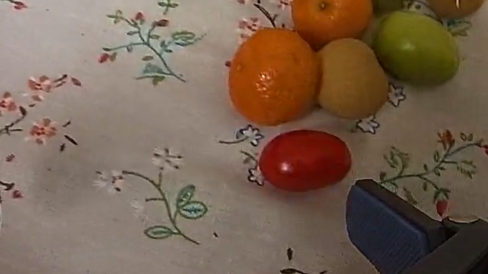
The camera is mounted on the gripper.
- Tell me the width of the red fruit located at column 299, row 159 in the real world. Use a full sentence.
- The estimated width of the red fruit located at column 299, row 159 is 2.0 centimeters.
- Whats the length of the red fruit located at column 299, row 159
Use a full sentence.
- In the real world, the longest dimension of the red fruit located at column 299, row 159 is about 3.1 centimeters.
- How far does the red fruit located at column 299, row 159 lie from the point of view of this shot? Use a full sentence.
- The camera sees the red fruit located at column 299, row 159 at a depth of 17.2 centimeters.
